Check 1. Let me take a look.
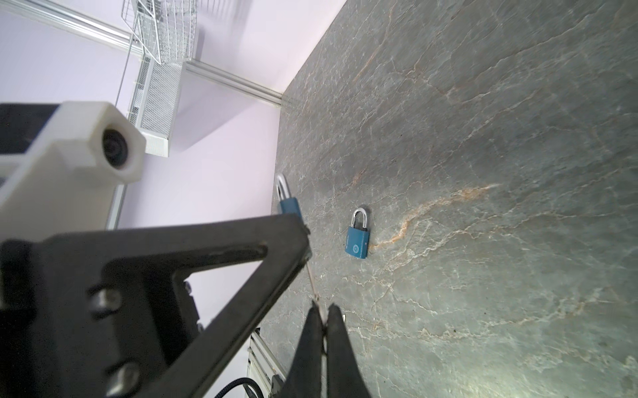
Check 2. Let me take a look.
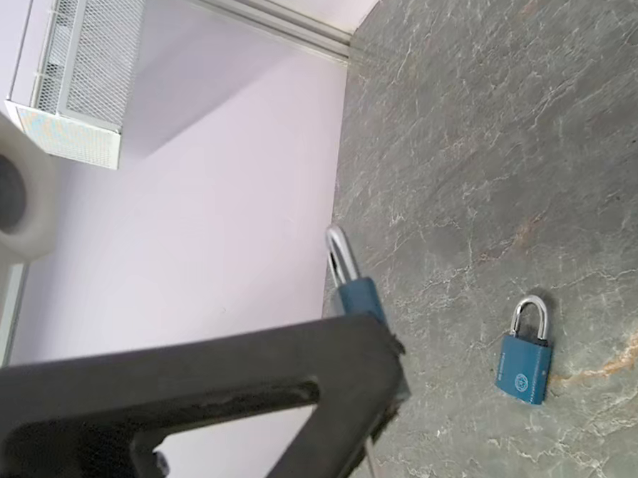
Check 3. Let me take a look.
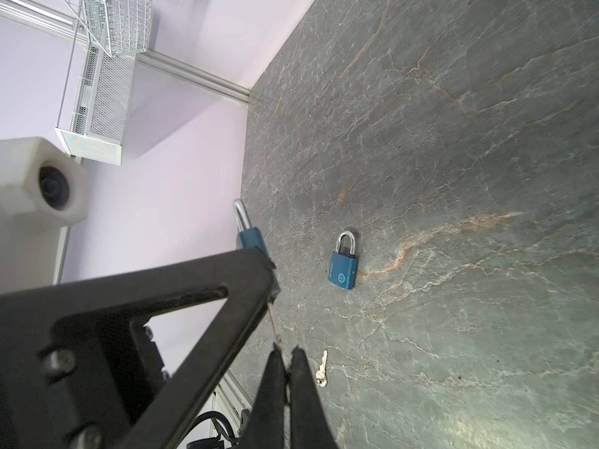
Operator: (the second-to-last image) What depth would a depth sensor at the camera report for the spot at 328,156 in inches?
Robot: 31.3 in
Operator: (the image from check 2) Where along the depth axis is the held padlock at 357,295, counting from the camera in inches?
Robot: 4.0 in
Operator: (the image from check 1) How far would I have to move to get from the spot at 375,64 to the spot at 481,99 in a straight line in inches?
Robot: 7.4 in
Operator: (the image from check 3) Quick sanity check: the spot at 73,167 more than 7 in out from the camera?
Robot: no
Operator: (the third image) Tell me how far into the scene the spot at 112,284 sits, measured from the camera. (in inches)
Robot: 3.1 in
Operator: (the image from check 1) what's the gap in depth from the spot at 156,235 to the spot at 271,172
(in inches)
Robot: 26.9 in
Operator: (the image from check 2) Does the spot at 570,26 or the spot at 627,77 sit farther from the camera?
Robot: the spot at 570,26
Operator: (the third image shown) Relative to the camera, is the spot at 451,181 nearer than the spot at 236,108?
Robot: yes
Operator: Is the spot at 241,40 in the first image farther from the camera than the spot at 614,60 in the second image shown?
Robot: yes
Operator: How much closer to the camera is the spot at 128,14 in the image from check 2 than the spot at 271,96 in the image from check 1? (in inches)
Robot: 8.3 in
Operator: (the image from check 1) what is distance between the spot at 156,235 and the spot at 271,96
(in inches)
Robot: 31.5 in
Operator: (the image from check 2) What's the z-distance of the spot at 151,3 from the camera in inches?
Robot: 30.1 in
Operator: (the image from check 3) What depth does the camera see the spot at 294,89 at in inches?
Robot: 19.6 in
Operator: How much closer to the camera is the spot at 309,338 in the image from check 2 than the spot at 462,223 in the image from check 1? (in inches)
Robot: 4.3 in
